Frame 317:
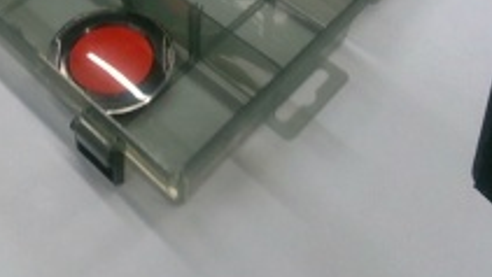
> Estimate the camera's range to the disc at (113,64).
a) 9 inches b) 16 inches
a)
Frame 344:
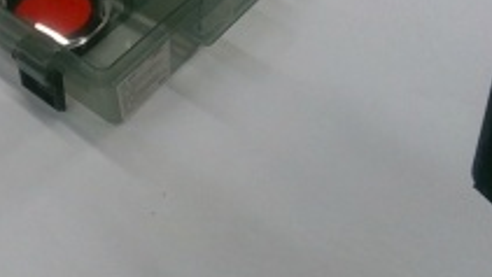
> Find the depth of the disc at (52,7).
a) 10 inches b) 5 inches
a)
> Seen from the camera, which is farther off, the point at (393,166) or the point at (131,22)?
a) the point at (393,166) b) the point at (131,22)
b)
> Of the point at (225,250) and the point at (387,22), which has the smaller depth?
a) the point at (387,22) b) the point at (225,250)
b)
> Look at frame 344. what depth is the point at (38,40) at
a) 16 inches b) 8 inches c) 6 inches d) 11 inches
b)
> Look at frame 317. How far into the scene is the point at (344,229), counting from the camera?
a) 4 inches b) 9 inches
b)
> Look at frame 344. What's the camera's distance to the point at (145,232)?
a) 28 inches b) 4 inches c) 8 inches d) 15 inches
c)
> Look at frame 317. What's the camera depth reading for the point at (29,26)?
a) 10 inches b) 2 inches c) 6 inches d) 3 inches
a)
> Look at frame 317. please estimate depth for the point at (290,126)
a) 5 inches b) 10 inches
b)
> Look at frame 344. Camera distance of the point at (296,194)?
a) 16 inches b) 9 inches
b)
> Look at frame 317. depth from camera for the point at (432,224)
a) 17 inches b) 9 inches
b)
